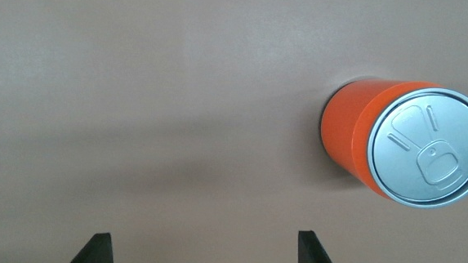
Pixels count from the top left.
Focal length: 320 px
does the tool need to go right to center on the grey pull-tab lid seen at [426, 149]
(yes/no) -> Yes
What advance is still needed to bring the fingertips level with the grey pull-tab lid seen at [426, 149]? -> About 25.2 centimeters
